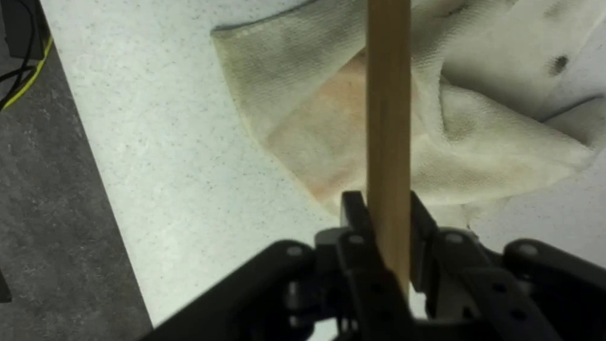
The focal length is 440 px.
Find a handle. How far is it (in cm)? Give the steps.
Pixel: (387, 97)
Opposite edges: (366, 124), (410, 123)
Span in the image = sqrt((410 - 366)**2 + (124 - 123)**2) = 44 px
Real span ~ 1.4 cm
Depth = focal length * real span / span in the image = 440 * 1.4 / 44 = 14.0 cm
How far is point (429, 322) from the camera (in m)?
0.096
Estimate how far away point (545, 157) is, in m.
0.306
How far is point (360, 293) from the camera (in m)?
0.096
